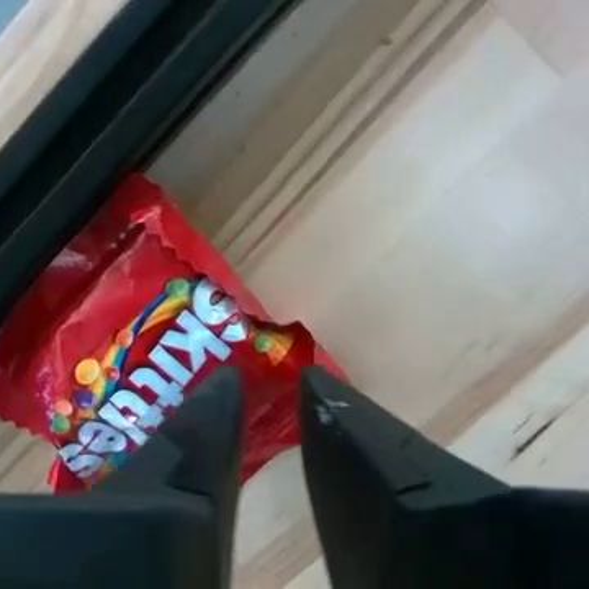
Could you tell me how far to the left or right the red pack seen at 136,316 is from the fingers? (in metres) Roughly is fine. 0.03 m to the left
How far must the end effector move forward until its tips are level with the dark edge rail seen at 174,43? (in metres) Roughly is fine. 0.02 m
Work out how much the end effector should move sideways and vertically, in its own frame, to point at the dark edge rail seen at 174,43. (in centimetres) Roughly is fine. 2 cm to the left; 7 cm up
